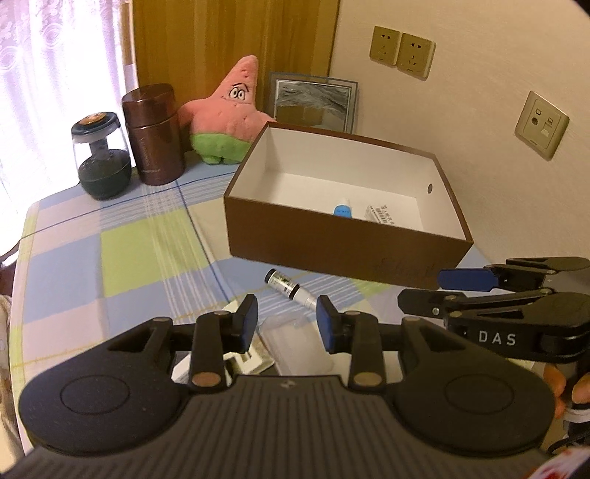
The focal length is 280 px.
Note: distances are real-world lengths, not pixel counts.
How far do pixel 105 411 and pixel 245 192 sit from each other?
0.406 metres

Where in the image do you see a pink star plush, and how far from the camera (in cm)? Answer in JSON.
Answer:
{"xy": [231, 111], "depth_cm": 50.5}

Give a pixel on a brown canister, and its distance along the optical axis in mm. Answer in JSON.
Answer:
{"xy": [152, 133], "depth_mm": 452}

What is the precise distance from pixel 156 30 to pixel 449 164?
658 mm

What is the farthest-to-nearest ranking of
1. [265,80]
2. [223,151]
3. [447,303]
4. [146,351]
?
1. [265,80]
2. [223,151]
3. [447,303]
4. [146,351]

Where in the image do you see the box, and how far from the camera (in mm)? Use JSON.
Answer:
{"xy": [332, 250], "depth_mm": 366}

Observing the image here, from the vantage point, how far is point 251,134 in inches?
21.15

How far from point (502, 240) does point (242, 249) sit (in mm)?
484

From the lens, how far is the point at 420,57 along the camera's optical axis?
426mm

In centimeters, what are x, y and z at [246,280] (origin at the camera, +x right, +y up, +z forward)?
(-5.7, -6.7, 39.1)

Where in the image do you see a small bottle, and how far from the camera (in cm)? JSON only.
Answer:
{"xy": [292, 289], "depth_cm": 36.1}

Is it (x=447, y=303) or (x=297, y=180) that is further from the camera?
(x=297, y=180)

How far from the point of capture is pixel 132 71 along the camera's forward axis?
16.98 inches

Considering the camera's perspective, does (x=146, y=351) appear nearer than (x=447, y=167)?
Yes

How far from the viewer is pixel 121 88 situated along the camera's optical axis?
0.446 metres

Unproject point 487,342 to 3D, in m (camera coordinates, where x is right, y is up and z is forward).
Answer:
(0.099, -0.054, 0.101)

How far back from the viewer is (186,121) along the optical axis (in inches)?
20.70

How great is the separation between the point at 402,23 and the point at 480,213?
437 mm

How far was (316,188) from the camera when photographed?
55.2cm

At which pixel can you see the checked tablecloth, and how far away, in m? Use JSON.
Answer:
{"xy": [122, 255], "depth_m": 0.396}

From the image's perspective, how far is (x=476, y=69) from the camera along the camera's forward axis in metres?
0.342

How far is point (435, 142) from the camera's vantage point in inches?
19.41

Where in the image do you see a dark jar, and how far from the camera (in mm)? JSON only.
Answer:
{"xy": [101, 154], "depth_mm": 443}
